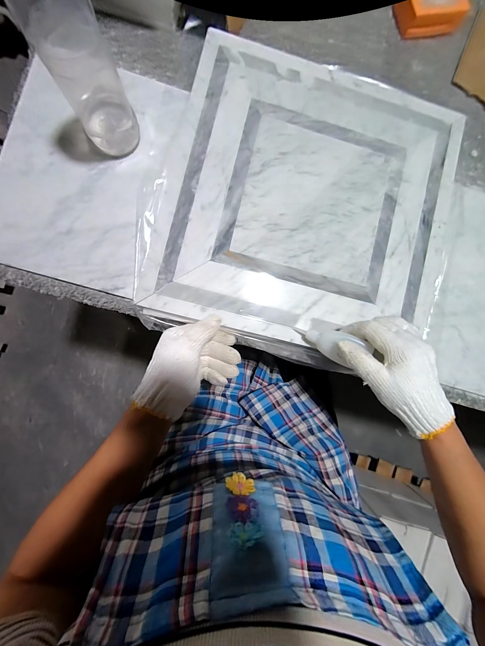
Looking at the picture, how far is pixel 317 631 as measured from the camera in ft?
0.461

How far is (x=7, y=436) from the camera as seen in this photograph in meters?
1.065

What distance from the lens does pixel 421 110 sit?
0.386 m

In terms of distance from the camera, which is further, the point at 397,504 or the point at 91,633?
the point at 397,504

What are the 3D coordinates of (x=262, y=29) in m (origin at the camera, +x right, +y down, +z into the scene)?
(0.032, -0.459, 0.394)

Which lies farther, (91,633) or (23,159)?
(23,159)

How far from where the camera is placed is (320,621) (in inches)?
5.68

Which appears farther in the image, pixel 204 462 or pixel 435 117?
pixel 435 117

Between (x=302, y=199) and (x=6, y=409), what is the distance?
139.6cm

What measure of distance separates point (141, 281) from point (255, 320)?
158 mm

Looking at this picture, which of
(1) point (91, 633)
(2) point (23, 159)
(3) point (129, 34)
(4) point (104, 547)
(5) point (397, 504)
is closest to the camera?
(1) point (91, 633)

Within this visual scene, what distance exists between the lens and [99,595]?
0.498 ft

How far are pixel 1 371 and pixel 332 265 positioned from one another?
1380 millimetres

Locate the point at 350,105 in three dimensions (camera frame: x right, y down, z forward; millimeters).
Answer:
(158, -320, 370)

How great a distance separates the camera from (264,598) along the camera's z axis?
0.149 metres

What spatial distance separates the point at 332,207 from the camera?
0.357 meters

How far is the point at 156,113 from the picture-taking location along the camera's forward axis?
1.153ft

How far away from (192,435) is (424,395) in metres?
0.305

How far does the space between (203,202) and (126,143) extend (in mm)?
130

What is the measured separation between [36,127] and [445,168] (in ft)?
1.920

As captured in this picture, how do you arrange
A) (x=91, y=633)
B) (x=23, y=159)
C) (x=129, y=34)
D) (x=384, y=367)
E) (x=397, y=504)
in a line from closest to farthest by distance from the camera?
(x=91, y=633)
(x=384, y=367)
(x=23, y=159)
(x=129, y=34)
(x=397, y=504)

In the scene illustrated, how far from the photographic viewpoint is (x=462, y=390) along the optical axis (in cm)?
38.5

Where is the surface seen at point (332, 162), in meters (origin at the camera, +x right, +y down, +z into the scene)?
(0.130, -0.232, 0.363)
